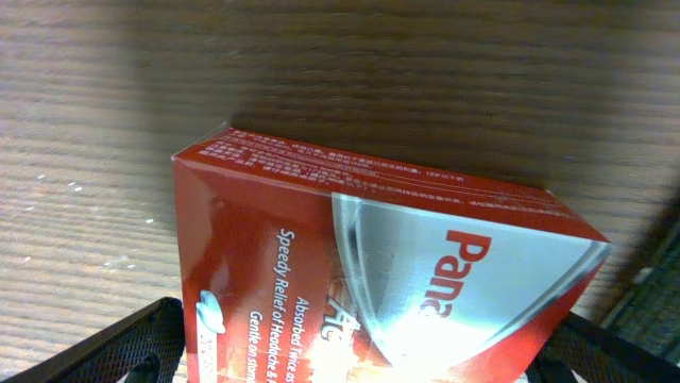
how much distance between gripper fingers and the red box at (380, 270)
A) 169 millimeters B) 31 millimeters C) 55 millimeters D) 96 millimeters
B)
